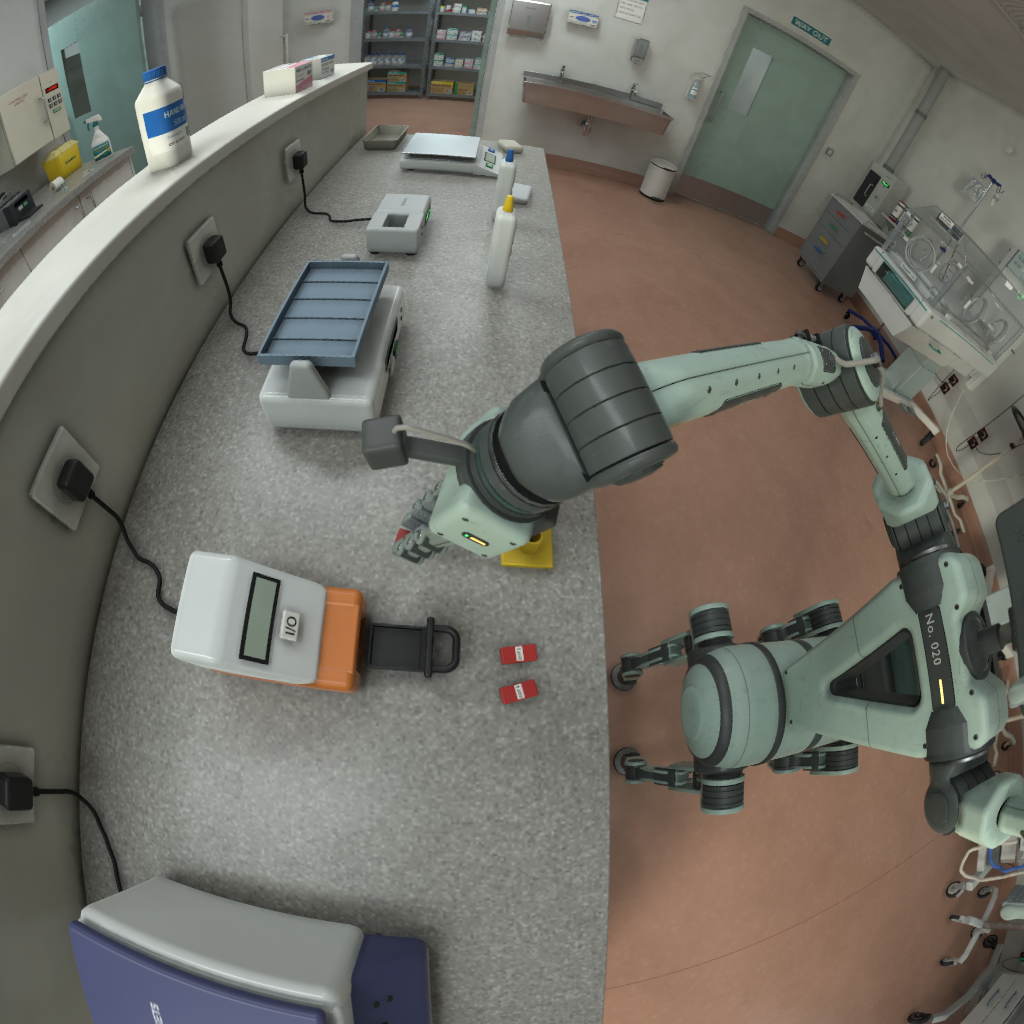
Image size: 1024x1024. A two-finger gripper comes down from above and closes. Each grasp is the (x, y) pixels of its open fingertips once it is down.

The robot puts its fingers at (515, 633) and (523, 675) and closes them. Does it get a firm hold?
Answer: Yes

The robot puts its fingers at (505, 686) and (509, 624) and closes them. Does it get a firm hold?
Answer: No

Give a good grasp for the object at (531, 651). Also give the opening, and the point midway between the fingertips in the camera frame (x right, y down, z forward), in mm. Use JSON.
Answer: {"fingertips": [[515, 634], [521, 673]], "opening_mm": 43, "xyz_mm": [7, 149, 455]}

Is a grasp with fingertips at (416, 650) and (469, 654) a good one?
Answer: Yes

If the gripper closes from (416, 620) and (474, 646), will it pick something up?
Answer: Yes

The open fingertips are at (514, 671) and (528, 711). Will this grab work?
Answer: Yes

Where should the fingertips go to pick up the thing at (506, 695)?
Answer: [[513, 673], [524, 711]]

